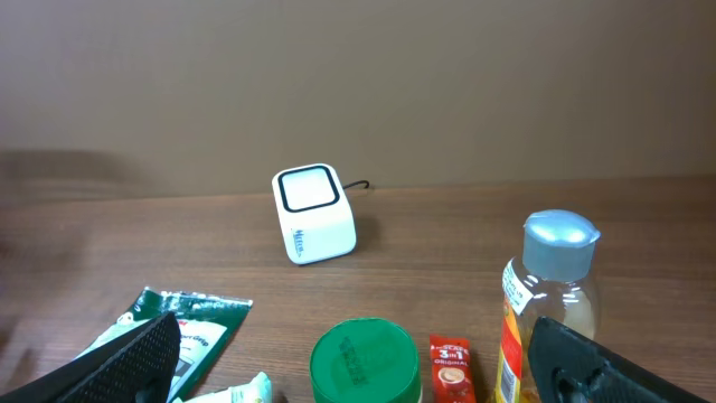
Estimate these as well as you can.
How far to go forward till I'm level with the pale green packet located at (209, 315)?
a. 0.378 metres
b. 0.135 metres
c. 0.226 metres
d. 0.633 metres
c. 0.226 metres
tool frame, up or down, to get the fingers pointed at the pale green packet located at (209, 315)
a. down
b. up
a. down
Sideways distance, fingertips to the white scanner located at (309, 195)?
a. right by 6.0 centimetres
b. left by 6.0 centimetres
b. left by 6.0 centimetres
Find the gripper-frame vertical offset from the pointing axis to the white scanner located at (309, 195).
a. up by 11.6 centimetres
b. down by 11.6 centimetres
b. down by 11.6 centimetres
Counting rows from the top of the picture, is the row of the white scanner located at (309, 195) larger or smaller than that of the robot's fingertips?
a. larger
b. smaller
b. smaller
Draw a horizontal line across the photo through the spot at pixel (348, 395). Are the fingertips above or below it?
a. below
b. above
b. above
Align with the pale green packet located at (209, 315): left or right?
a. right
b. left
b. left
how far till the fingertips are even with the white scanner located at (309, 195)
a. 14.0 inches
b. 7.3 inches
a. 14.0 inches
